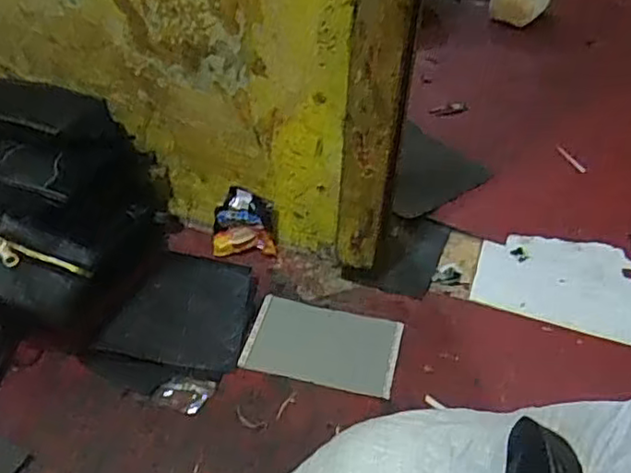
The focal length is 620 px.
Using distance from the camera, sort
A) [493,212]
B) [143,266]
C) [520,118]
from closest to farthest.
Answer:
[143,266]
[493,212]
[520,118]

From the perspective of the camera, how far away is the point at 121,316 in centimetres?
80.9

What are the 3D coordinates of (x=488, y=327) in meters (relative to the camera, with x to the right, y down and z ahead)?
(0.258, 0.136, 0.925)

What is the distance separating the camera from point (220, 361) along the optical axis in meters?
0.844

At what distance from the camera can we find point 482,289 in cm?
99.1

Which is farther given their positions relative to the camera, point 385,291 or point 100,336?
point 385,291

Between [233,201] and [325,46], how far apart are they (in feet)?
1.039

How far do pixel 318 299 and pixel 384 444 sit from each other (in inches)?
16.58

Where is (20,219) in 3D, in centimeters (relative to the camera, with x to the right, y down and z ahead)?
(-35.8, -2.0, 76.9)

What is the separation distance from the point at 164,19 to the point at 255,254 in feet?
1.233

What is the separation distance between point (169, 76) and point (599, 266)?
760mm

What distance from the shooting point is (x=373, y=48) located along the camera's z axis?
0.723 m

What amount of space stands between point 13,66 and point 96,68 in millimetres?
170

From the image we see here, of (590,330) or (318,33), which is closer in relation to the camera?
(318,33)

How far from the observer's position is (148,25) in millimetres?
855

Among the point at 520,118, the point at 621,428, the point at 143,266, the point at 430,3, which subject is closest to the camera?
the point at 621,428

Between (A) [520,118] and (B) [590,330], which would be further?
(A) [520,118]

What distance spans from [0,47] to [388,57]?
636mm

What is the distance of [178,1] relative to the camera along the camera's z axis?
0.817 m

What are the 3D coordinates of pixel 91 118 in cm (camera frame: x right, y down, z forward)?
(-32.6, -17.3, 91.9)

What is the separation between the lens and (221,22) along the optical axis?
0.809m

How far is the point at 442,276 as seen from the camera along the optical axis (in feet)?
3.281

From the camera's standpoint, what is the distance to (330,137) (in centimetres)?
86.6
